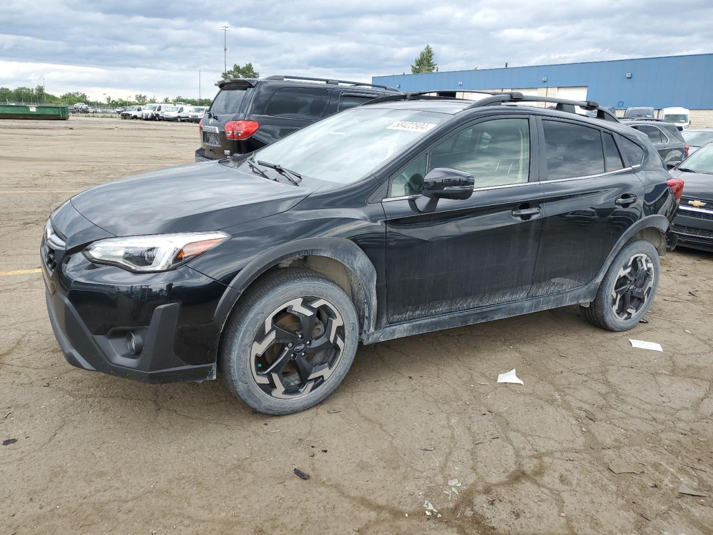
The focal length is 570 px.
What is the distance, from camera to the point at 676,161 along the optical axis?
12.9 m

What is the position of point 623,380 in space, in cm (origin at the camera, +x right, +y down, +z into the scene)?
(177, 75, 379)

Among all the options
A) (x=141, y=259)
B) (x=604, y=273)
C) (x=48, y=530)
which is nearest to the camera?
(x=48, y=530)

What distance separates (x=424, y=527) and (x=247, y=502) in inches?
29.5

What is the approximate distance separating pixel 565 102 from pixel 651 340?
198 cm

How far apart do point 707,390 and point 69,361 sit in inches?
149

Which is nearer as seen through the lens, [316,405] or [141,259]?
[141,259]

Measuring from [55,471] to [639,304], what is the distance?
4.26 meters

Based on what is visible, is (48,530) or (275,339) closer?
(48,530)

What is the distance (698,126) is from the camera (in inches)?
1519

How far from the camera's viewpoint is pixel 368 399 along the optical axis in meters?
3.34

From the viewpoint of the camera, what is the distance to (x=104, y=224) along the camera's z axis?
2.83m

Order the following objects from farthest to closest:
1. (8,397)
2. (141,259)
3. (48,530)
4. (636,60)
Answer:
(636,60)
(8,397)
(141,259)
(48,530)

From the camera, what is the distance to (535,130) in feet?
12.8

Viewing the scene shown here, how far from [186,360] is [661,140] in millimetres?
14024

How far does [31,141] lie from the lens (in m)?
20.1

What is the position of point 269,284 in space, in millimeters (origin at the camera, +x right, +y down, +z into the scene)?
(-435, 85, 2867)

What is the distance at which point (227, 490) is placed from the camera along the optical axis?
2.49 m

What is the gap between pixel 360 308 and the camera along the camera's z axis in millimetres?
3240

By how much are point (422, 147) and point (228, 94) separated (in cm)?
668

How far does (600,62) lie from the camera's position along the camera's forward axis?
4662 centimetres

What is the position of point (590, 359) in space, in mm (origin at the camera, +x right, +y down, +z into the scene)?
(1675, 657, 4098)

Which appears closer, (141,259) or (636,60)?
(141,259)
